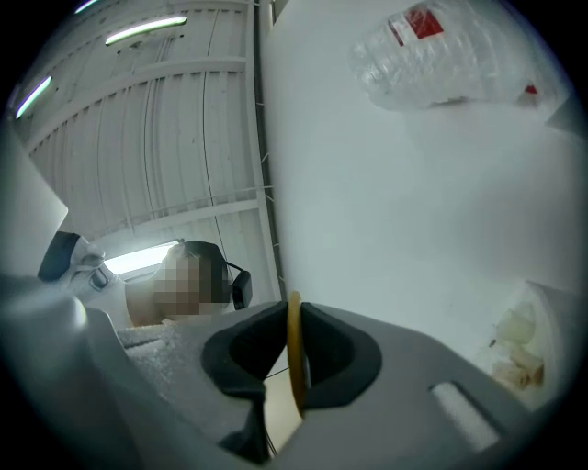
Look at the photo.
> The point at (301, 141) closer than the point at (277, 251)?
yes
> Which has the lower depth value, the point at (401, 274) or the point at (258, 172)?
the point at (401, 274)
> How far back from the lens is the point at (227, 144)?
1.32 m
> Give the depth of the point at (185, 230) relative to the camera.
1.38 m
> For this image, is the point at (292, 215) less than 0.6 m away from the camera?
no
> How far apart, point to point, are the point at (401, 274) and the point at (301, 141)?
0.96 m
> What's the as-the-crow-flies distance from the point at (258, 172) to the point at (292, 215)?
0.68 m
